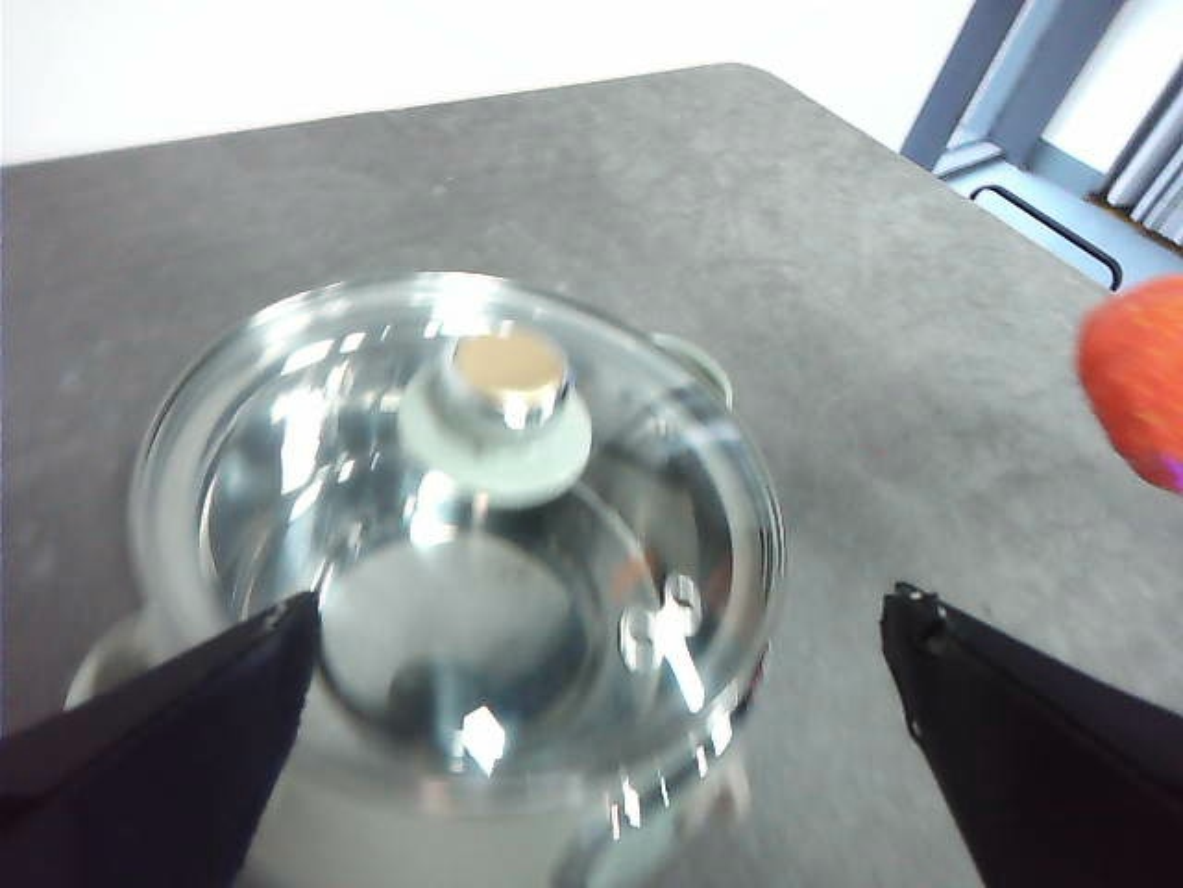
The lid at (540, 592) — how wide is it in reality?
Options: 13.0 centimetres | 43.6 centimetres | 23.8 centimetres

23.8 centimetres

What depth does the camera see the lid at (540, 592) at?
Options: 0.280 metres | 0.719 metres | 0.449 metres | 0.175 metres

0.449 metres

